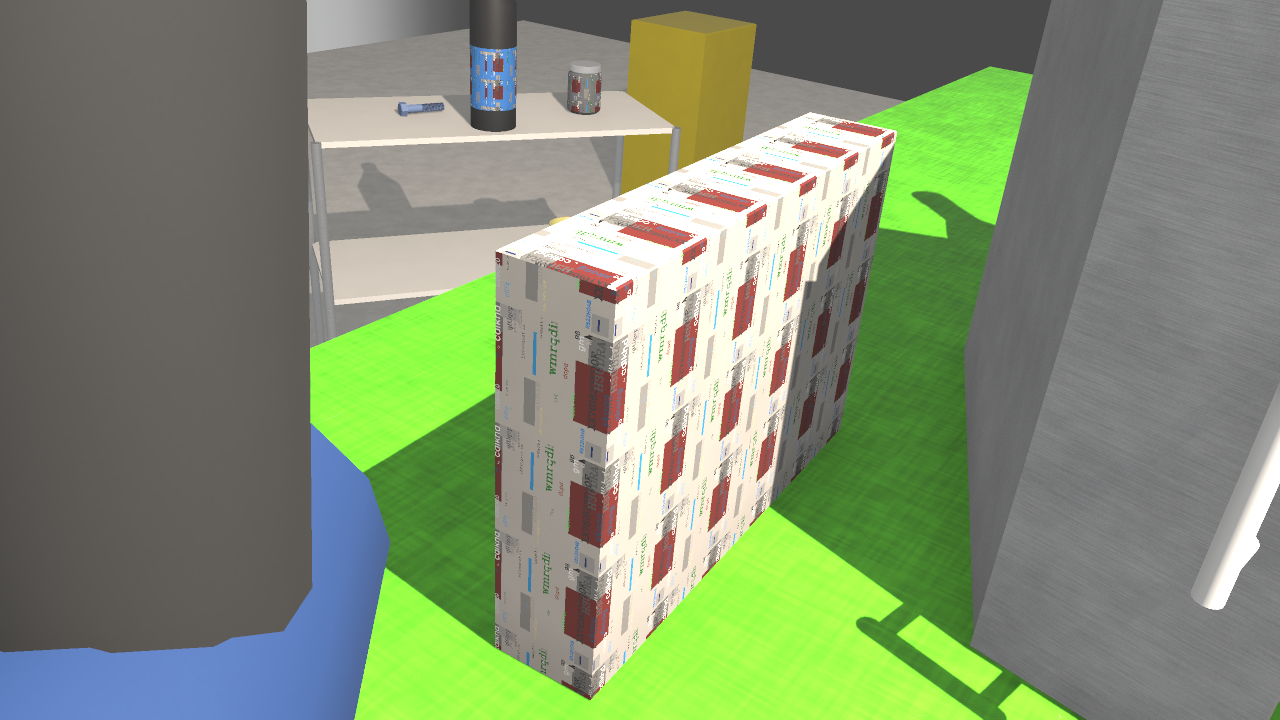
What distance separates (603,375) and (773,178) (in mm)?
154

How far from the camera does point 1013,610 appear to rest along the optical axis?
17.70 inches

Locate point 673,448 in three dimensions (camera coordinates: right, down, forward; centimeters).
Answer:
(1.4, 3.7, 42.3)

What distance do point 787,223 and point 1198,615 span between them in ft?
0.750

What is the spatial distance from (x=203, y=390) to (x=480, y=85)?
1831 millimetres

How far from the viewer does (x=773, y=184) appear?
45.2 cm

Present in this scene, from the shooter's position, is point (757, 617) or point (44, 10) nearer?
point (44, 10)

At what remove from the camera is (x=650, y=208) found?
41.3cm

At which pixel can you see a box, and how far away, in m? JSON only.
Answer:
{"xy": [670, 381], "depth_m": 0.400}

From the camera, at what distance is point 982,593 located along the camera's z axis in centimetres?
48.1

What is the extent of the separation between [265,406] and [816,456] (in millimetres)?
479

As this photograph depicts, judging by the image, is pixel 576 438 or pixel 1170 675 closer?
pixel 576 438

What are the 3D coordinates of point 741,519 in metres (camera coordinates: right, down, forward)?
(0.053, 0.084, 0.529)

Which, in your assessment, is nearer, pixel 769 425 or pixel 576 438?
pixel 576 438

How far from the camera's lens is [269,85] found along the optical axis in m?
0.147

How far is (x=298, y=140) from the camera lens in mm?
162

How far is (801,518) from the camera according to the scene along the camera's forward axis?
1.827 ft

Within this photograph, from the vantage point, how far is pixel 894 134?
54.9 centimetres
